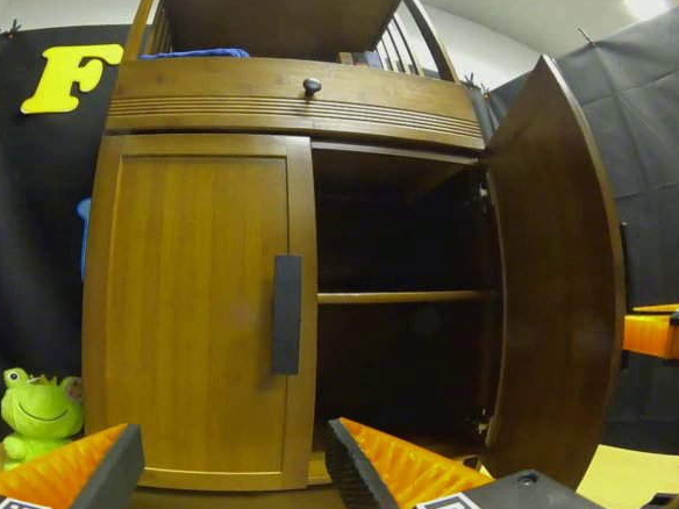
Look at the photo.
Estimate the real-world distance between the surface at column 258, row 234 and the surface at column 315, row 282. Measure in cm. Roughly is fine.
9
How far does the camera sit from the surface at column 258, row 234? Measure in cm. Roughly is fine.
43
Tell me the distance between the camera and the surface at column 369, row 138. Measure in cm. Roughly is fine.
50
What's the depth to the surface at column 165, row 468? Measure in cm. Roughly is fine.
37
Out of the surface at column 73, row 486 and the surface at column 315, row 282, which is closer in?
surface at column 73, row 486
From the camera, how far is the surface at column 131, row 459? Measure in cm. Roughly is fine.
11
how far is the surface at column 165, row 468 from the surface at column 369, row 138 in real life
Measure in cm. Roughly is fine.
58
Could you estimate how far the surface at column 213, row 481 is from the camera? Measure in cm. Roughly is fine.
39
